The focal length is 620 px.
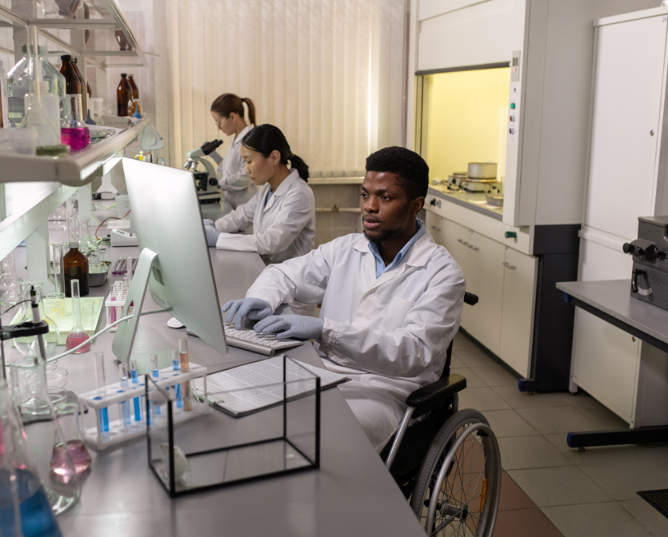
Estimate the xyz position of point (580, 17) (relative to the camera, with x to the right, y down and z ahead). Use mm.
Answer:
(1165, -1190, 2945)

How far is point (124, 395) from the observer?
1148 mm

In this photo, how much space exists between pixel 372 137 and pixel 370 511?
175 inches

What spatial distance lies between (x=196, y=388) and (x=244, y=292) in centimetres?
104

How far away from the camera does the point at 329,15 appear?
486 cm

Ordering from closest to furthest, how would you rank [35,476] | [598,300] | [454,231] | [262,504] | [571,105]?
[35,476] < [262,504] < [598,300] < [571,105] < [454,231]

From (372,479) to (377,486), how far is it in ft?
0.07

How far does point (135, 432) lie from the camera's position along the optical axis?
1192 millimetres

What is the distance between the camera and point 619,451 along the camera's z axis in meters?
2.71

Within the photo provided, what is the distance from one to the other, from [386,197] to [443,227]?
2567 millimetres

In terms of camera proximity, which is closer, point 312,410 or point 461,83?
point 312,410

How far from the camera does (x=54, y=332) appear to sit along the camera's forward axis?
1.57m

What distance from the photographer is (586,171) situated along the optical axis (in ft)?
10.1

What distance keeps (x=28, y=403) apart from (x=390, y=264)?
1124 mm

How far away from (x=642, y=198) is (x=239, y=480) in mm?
2295

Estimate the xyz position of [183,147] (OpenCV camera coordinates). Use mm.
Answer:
(-1194, -962, 4939)

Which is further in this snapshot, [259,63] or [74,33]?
[259,63]

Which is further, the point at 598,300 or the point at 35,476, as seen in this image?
the point at 598,300

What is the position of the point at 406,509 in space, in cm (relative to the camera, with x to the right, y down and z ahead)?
(12, 39, 101)

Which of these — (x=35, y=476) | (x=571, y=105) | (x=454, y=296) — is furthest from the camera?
(x=571, y=105)

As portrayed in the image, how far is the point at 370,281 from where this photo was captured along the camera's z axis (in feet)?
6.64

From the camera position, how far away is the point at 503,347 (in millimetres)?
3551

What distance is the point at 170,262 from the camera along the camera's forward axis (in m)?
1.32
